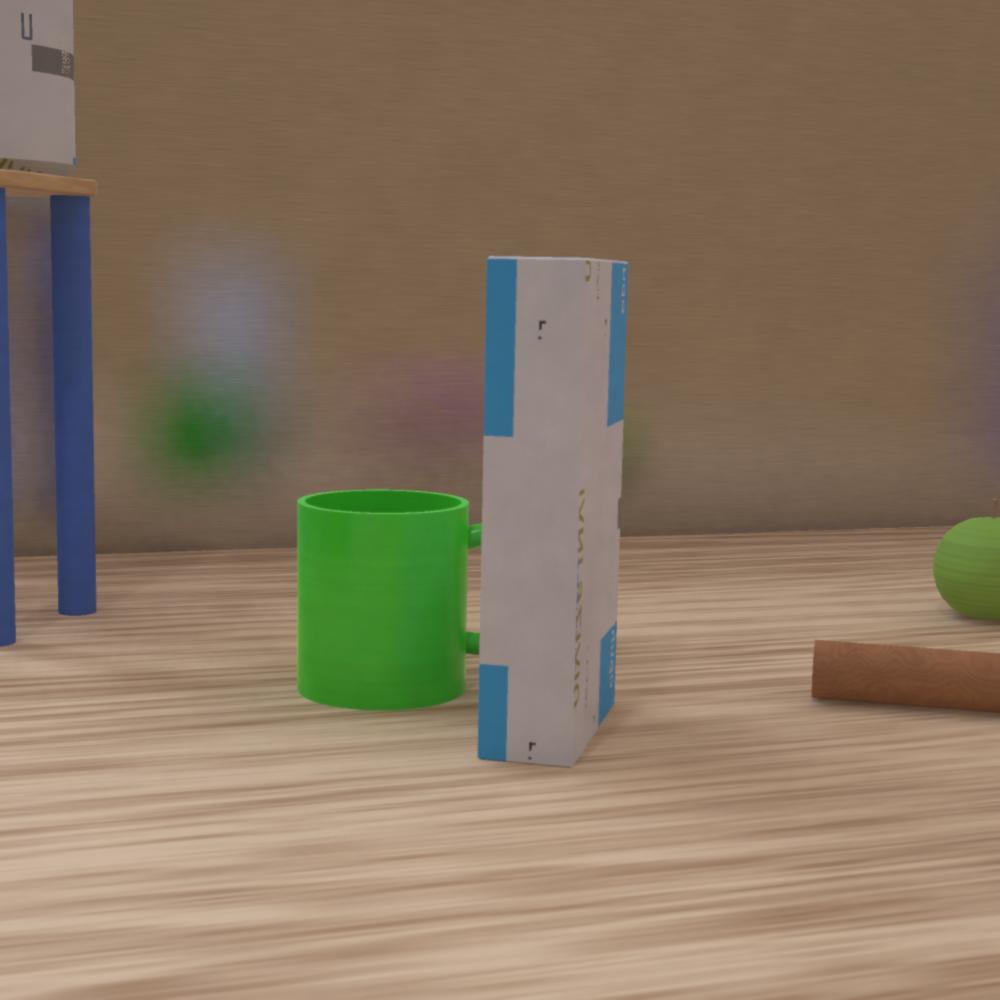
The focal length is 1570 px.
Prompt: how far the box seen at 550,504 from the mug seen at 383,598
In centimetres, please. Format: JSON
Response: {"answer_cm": 10.8}

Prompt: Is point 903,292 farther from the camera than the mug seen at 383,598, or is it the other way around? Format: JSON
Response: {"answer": "point 903,292"}

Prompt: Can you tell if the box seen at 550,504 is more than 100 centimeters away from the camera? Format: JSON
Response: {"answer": false}

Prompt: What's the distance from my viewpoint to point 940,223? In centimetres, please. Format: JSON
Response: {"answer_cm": 113.5}

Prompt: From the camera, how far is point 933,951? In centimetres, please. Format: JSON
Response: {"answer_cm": 42.3}

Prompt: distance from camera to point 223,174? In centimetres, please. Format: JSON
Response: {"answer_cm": 97.7}

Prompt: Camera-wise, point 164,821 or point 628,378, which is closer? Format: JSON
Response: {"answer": "point 164,821"}

